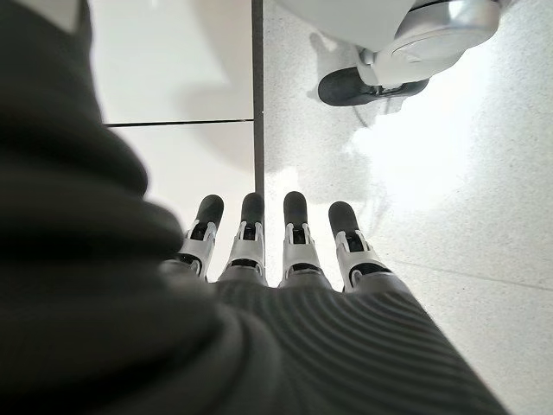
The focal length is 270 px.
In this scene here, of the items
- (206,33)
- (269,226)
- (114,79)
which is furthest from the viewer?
(269,226)

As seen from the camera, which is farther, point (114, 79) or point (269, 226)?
point (269, 226)

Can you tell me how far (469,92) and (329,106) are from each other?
0.747 ft

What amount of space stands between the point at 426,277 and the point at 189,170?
19.72 inches

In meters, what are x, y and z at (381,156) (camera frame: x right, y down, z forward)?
(0.240, -0.070, 0.538)

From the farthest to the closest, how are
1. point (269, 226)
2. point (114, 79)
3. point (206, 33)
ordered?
point (269, 226), point (206, 33), point (114, 79)

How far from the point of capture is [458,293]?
540 mm

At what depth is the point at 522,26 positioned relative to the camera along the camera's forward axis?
436 millimetres

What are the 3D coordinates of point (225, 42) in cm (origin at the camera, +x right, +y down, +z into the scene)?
(-5.7, -26.0, 48.1)

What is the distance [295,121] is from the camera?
577 millimetres

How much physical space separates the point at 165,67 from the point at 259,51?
0.894 feet

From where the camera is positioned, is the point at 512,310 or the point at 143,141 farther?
the point at 512,310

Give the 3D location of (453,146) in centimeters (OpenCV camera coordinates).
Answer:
(34.6, -8.0, 49.6)

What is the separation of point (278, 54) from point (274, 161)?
0.217 m

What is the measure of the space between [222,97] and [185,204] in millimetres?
205

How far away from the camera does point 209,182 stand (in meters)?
0.471

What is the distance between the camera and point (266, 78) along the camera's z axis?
0.581 m

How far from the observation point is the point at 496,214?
49.5cm

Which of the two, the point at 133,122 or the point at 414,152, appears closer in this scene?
the point at 133,122

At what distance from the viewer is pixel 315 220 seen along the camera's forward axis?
1.959 ft

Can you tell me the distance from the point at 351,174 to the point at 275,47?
11.95 inches

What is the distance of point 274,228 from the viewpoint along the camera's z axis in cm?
62.5

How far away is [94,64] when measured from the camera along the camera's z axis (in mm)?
284
